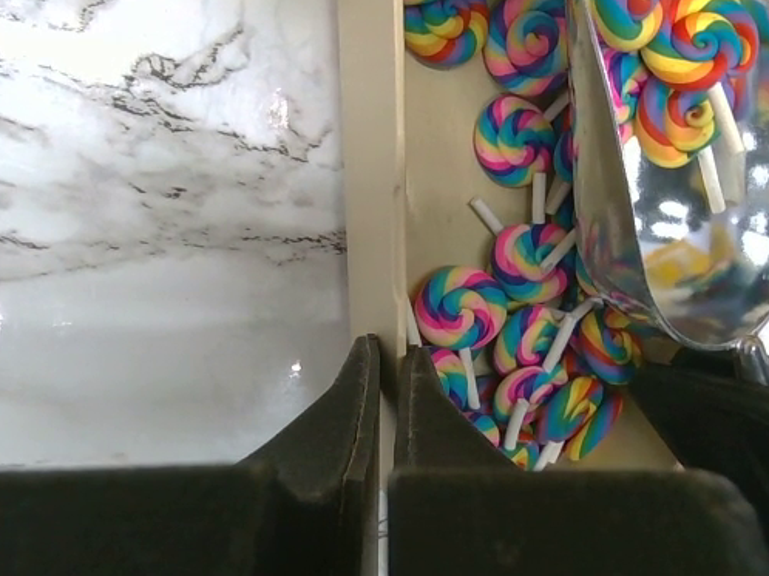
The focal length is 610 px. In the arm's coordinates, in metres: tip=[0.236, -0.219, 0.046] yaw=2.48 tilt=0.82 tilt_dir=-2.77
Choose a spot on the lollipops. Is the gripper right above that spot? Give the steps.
Lollipops: pixel (464, 303)
Where the gripper would land: (353, 332)
Gap right in the image ≈ 0.025 m
Gap up in the image ≈ 0.010 m
Image right, in the arm's axes = (cos(yaw), sin(yaw)) = (cos(2.48), sin(2.48)) = (-0.789, 0.614)
Image up, in the arm's axes = (-sin(yaw), cos(yaw)) = (-0.614, -0.789)
Move = gap right * image right + gap up * image up = 0.025 * (-0.789, 0.614) + 0.010 * (-0.614, -0.789) = (-0.026, 0.007) m
Goal = tip + move = (0.236, -0.219) + (-0.026, 0.007) = (0.210, -0.212) m
Distance to move = sqrt((-0.026)^2 + 0.007^2) = 0.027 m
Lined up (within 0.02 m)? 0.027 >= 0.02, so no
